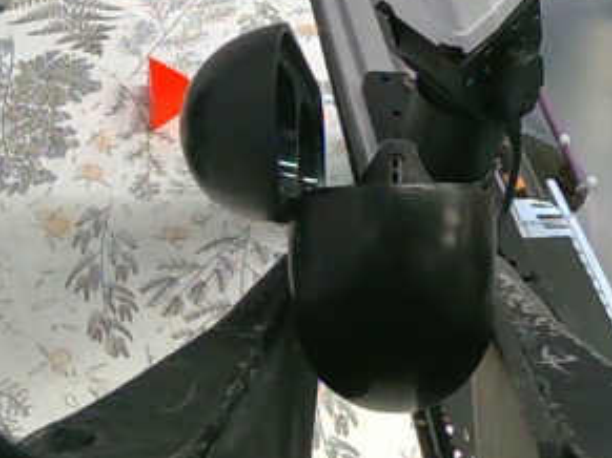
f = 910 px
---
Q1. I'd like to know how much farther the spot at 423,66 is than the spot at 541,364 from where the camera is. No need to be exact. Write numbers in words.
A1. thirty-nine centimetres

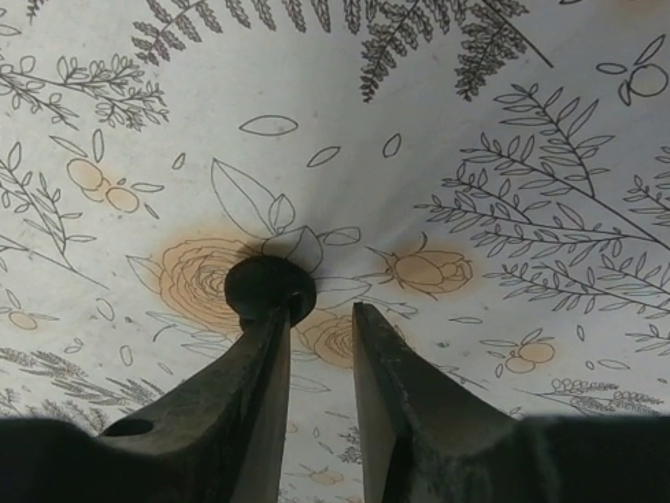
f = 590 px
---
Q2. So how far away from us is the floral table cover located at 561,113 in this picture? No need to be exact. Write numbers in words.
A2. eleven centimetres

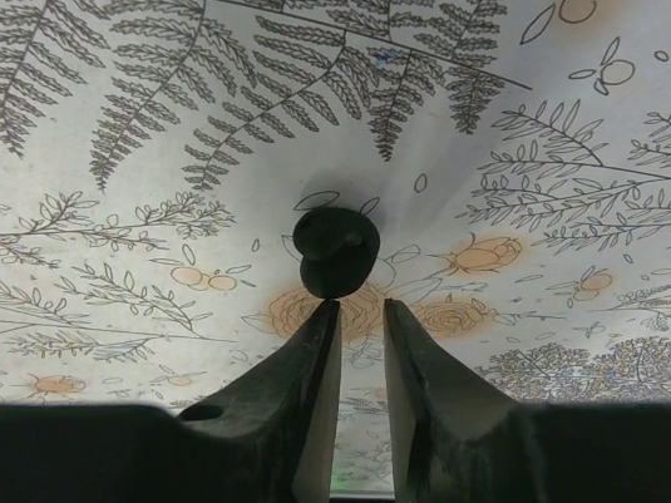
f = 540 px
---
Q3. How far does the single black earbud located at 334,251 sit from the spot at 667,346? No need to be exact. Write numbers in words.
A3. sixteen centimetres

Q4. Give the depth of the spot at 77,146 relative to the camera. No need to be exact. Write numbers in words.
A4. twelve centimetres

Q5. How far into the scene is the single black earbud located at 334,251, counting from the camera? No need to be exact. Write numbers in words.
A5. fourteen centimetres

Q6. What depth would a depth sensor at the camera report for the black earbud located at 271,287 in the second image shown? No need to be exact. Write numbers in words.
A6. fifteen centimetres

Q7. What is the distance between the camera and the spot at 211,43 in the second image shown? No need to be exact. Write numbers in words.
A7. eleven centimetres

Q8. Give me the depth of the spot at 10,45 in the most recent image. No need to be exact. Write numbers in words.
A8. ten centimetres

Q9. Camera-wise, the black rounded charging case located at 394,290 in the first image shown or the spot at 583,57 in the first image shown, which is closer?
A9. the black rounded charging case located at 394,290 in the first image shown

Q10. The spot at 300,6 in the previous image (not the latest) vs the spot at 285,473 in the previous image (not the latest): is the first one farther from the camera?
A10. no

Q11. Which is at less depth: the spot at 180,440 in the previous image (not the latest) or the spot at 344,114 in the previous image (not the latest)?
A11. the spot at 180,440 in the previous image (not the latest)

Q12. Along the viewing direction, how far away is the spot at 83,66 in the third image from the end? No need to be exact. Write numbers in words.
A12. sixty-two centimetres

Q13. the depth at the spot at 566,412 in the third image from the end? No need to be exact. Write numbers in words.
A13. eight centimetres

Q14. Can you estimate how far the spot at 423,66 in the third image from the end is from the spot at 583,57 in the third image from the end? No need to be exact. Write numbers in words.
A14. thirty centimetres

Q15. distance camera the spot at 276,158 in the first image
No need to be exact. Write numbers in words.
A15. ten centimetres

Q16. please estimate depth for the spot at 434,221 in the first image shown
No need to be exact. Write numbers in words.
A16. ten centimetres

